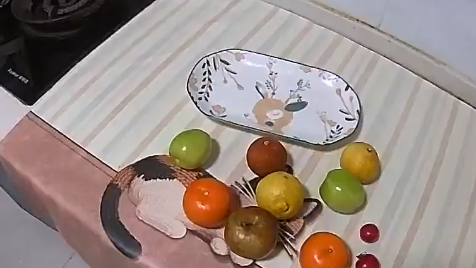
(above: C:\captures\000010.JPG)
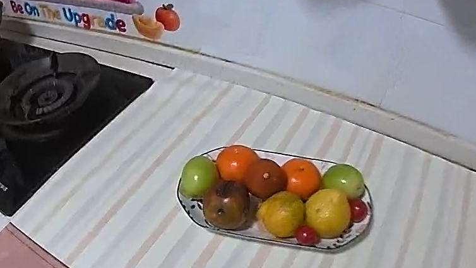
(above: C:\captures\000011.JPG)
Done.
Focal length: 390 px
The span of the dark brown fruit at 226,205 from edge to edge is 6.9 centimeters.
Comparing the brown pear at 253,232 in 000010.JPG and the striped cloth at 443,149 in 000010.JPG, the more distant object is the striped cloth.
